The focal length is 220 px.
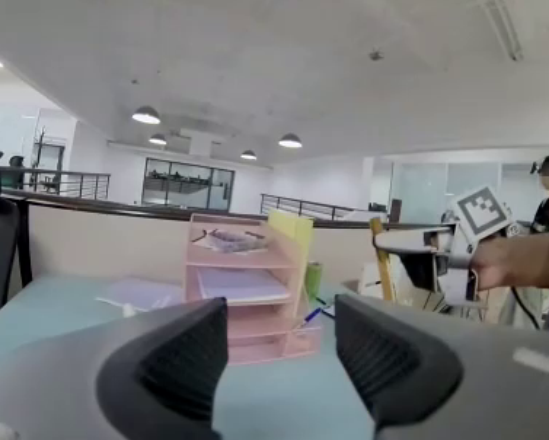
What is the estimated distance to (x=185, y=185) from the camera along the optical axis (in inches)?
263.21

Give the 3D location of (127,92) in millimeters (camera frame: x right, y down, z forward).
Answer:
(-3625, -3018, 4229)

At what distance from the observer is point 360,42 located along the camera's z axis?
257.2 centimetres

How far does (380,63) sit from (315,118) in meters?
2.565

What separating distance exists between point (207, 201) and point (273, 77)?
4441 mm

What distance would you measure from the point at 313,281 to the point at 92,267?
814 millimetres

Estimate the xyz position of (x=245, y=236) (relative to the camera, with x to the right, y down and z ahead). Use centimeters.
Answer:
(-7.4, 4.3, 55.5)

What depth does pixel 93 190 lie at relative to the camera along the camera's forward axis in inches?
191.21

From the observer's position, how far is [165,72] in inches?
141.87

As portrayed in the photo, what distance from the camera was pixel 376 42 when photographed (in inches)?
97.73

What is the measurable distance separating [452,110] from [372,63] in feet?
5.054

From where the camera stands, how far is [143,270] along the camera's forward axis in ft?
2.463

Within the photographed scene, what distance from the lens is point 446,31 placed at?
1847mm

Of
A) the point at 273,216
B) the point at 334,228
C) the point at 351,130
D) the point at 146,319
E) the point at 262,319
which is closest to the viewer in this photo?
the point at 146,319

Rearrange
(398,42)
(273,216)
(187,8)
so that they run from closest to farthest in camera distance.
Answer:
(273,216) → (187,8) → (398,42)

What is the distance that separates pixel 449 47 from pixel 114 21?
5.086 meters

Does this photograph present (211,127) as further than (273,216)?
Yes

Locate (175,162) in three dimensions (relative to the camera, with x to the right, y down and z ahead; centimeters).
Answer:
(-313.6, -177.0, 642.2)

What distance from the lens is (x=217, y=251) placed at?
0.496 metres

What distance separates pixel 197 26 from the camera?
8.193ft

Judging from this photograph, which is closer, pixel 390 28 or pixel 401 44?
pixel 390 28

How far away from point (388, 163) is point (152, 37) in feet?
19.159

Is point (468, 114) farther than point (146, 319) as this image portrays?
Yes
